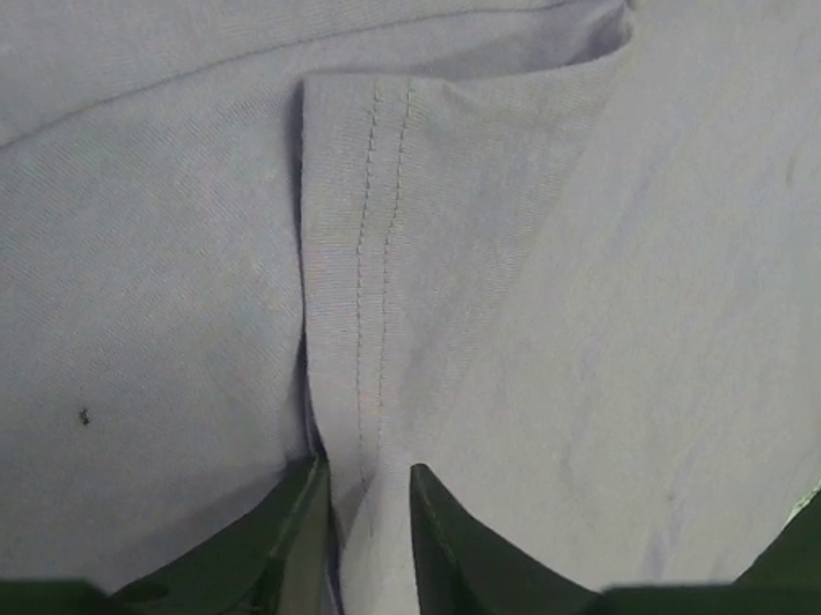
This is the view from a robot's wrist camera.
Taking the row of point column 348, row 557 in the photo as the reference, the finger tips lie above it.
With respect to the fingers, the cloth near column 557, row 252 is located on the right.
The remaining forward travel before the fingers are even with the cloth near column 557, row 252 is 2.5 in.
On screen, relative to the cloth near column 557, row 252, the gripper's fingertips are lower.
